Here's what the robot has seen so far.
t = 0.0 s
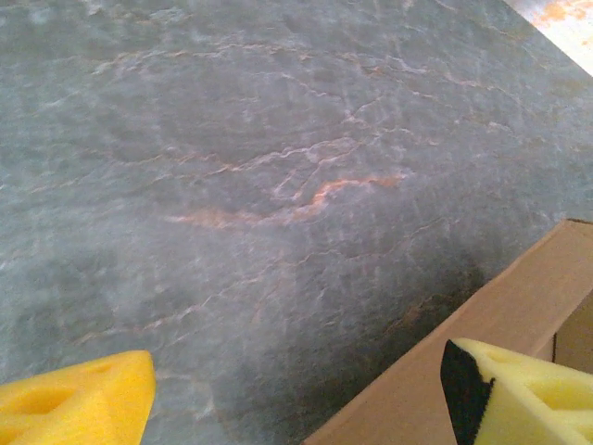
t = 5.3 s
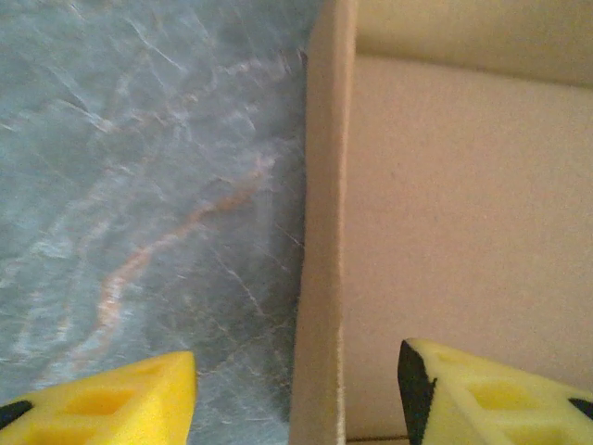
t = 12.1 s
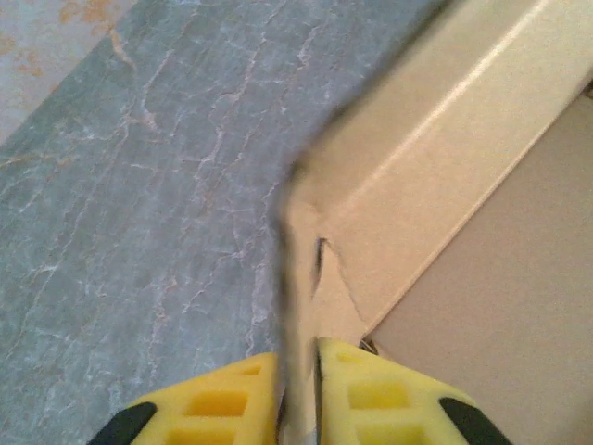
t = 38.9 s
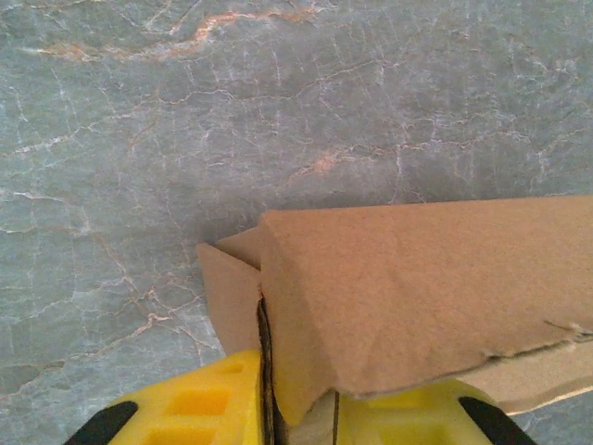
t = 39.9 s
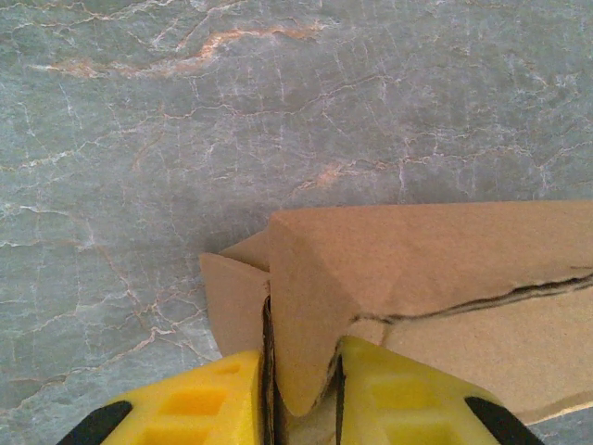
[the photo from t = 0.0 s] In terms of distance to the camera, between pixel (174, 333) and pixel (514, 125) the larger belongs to pixel (514, 125).
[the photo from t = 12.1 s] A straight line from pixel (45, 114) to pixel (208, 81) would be 0.137m long.
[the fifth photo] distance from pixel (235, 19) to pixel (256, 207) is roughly 0.122m
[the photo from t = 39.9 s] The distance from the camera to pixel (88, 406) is 0.218m.
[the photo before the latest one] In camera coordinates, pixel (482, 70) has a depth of 0.293m.
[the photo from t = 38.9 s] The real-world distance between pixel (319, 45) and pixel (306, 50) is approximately 0.010m.
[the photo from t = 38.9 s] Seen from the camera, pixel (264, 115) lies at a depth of 0.241m.
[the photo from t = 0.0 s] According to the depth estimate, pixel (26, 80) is 0.168m from the camera.
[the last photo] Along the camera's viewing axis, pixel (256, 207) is 0.244m out.
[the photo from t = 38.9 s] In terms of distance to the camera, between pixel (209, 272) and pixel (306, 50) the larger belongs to pixel (306, 50).
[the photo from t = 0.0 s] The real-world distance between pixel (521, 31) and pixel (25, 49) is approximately 0.462m.
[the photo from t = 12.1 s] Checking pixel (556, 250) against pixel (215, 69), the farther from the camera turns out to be pixel (215, 69).
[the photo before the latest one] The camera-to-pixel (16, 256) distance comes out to 0.203m.
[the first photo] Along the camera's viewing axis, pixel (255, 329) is 0.209m out.
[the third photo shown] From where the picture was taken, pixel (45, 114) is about 0.300m away.
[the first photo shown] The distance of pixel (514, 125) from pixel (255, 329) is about 0.337m.
